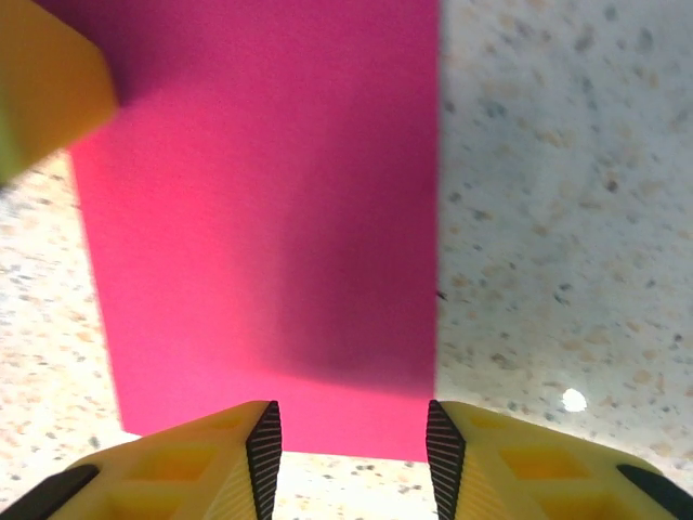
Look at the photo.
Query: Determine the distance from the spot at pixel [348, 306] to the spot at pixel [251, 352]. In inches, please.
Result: 1.2 inches
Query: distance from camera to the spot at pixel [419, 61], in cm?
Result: 8.5 centimeters
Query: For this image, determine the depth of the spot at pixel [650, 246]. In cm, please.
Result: 8.4 centimeters
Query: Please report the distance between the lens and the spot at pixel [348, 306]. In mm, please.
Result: 104 millimeters
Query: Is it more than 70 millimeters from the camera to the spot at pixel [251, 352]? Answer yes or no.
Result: yes
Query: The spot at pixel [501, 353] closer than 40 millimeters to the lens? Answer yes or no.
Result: no
